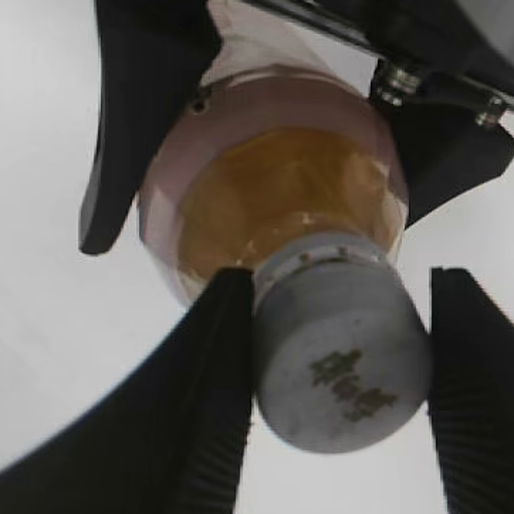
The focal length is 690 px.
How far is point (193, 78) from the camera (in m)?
0.13
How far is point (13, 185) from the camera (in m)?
0.32
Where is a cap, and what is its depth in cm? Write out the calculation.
Pixel: (342, 358)
Opposite edges: (342, 234), (342, 452)
Size in pixels = 452 − 234 = 218 px
True size ≈ 3.5 cm
Distance = focal length × true size / size in pixels = 690 × 3.5 / 218 = 11.1 cm
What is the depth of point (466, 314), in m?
0.10
